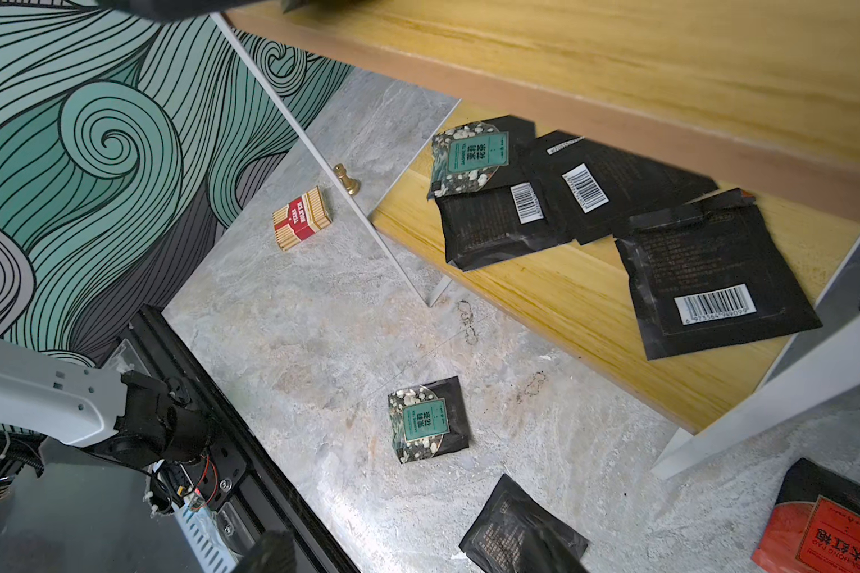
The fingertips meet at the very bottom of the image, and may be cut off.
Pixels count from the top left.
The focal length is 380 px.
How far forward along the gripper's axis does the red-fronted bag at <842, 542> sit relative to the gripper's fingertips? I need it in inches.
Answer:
4.8 inches
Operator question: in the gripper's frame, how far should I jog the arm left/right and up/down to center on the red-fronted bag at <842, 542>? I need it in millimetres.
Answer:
319 millimetres to the right, 162 millimetres down
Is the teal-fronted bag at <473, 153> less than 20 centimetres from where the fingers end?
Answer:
Nope
